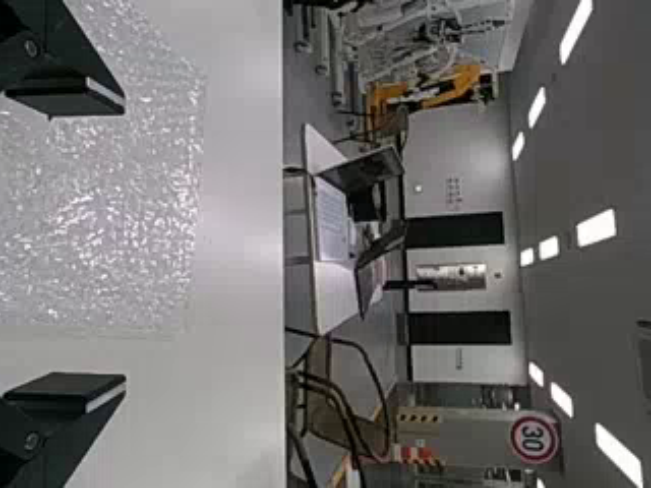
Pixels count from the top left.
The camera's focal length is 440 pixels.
the point at (399, 31) camera range: 4.90 metres
the point at (643, 127) to the point at (153, 310) dist: 4.29 metres
camera depth of the point at (326, 55): 4.08 metres
Distance (the point at (206, 226), the point at (326, 55)): 4.01 metres
Euclidean the point at (399, 31)–the point at (631, 367): 4.05 metres
the point at (643, 127) vs the point at (153, 310) farther: The point at (643, 127)
the point at (194, 51) depth value: 0.46 metres
more remote of the point at (631, 367) and the point at (206, 226): The point at (631, 367)
